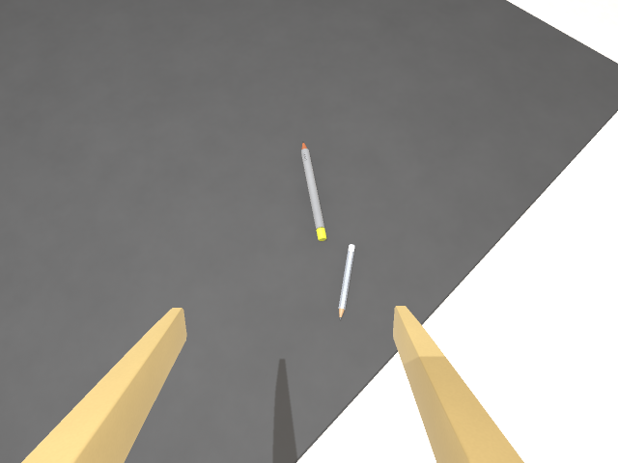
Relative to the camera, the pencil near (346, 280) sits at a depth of 0.408 m.
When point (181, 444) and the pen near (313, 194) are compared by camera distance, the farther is the pen near (313, 194).
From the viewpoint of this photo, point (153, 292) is 0.408 m away.
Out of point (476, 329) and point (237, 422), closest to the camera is point (237, 422).
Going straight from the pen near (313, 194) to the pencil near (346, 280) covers 0.111 m.
